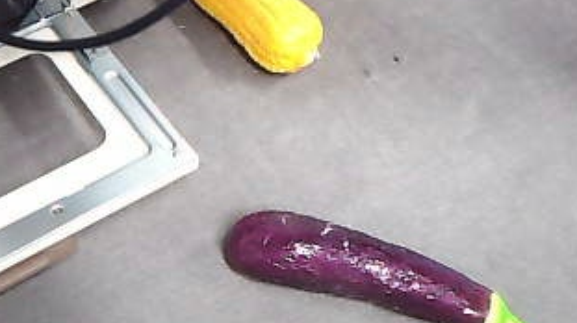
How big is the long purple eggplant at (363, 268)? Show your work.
Actual size ≈ 15.6 cm
Opposite edges: (229, 233), (507, 306)
Size in the image = √((507 - 229)² + (306 - 233)²) = 287 px
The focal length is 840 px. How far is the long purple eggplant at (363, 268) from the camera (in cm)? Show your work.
Depth = focal length × actual size / size in the image = 840 × 15.6 / 287 = 45.7 cm
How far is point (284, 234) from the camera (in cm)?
46.9
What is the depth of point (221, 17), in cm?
56.8
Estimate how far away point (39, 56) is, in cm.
57.5
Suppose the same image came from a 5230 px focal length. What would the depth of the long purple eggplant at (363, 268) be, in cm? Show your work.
Depth = focal length × actual size / size in the image = 5230 × 15.6 / 287 = 284.3 cm
